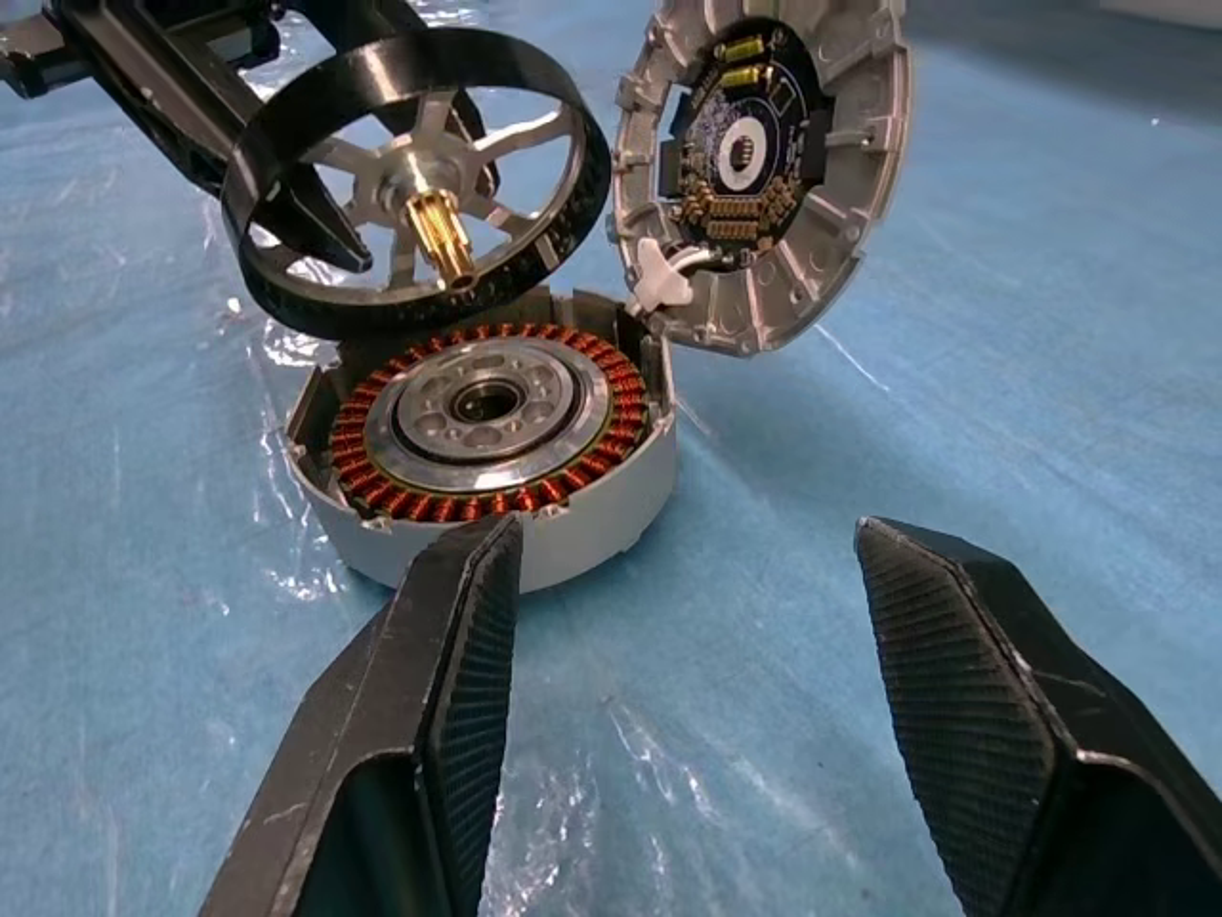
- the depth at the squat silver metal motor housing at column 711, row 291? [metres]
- 0.189 m
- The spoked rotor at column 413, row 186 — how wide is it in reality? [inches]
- 3.2 in
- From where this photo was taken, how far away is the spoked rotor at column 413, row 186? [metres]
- 0.154 m
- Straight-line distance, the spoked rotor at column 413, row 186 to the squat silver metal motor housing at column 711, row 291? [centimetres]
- 7.6 cm
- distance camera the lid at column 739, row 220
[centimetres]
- 18.3 cm
